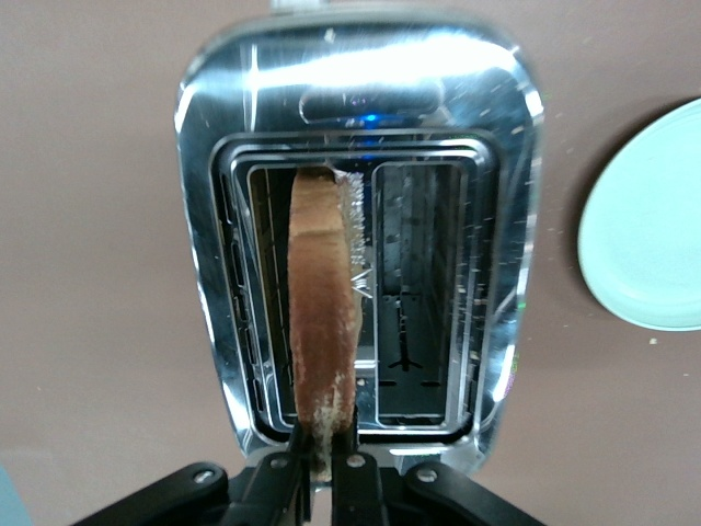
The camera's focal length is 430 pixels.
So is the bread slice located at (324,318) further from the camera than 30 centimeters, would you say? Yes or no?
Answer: no
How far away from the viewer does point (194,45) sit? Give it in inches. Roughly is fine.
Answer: Approximately 13 inches.
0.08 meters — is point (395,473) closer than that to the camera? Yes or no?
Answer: no
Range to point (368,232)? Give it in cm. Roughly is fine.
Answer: Depth: 18 centimeters.
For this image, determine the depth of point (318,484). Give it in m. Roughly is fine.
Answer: It's roughly 0.14 meters from the lens.
